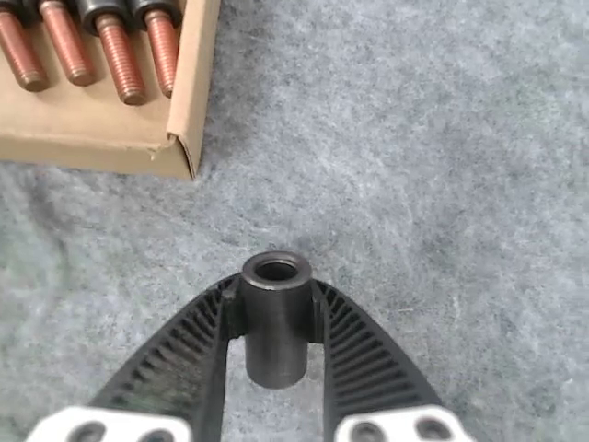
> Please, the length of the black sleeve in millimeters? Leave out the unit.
40
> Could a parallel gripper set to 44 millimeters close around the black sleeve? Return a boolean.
True
